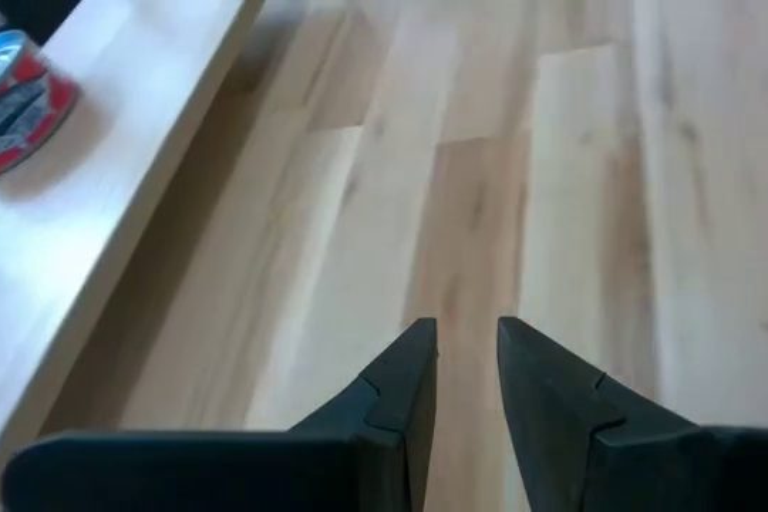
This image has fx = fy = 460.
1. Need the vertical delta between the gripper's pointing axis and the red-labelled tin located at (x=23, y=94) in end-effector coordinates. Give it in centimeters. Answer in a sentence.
Nudge it 5.6cm up.
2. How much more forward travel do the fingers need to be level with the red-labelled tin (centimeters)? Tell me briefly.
16.2cm forward.
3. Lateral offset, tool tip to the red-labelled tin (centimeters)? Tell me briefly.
22.8cm to the left.
